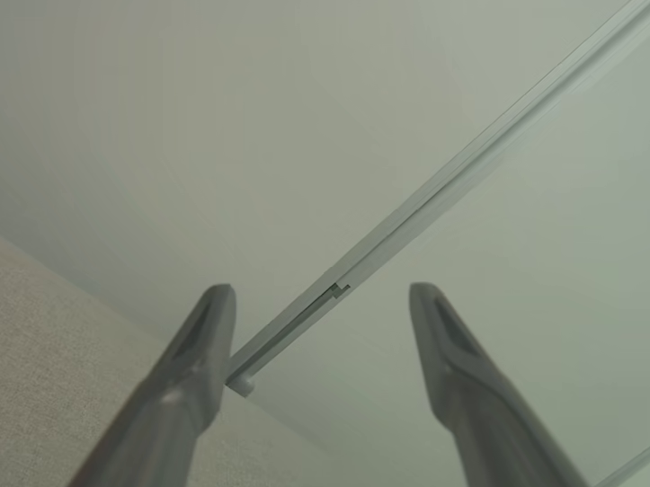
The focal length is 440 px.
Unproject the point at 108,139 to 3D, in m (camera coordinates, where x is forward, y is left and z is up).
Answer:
(0.629, 0.304, 0.146)

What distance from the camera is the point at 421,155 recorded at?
2.400 ft

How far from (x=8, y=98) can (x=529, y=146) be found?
0.788 m

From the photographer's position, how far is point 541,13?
2.227ft

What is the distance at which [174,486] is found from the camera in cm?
6.9

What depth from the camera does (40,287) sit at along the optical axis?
14.91 inches

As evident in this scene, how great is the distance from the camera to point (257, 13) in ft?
1.996

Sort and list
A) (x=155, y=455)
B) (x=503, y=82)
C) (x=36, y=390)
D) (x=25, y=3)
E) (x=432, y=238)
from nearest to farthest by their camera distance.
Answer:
(x=155, y=455) → (x=36, y=390) → (x=25, y=3) → (x=503, y=82) → (x=432, y=238)

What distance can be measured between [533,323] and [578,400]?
0.281m

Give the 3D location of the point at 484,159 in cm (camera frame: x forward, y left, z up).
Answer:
(74.8, -27.0, 14.2)

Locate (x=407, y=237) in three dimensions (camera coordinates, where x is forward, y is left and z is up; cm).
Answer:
(79.2, -14.9, 1.0)

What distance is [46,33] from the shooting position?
56.8 cm

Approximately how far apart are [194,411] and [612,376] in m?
1.182

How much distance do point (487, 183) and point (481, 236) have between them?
99 millimetres

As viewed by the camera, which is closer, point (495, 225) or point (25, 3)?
point (25, 3)

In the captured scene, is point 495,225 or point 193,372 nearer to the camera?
point 193,372

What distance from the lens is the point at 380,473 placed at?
1001 millimetres

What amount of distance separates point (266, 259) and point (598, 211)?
0.624 meters

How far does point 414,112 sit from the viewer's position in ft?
2.301

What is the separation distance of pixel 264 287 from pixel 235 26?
40.1cm

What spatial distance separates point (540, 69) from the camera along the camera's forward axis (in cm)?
71.3

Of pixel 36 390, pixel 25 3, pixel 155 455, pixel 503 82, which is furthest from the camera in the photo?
pixel 503 82

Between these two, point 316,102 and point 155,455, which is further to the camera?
point 316,102
